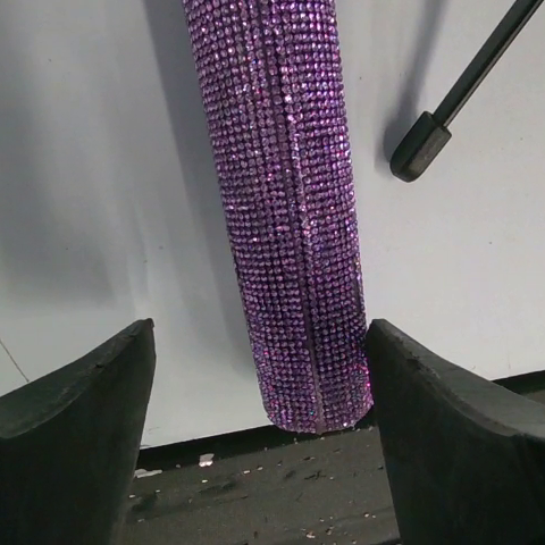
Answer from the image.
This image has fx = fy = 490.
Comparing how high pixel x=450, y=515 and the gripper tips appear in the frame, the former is lower.
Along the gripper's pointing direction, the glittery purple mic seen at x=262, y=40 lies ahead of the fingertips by 0.037 m.
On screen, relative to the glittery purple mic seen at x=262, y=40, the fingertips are lower.
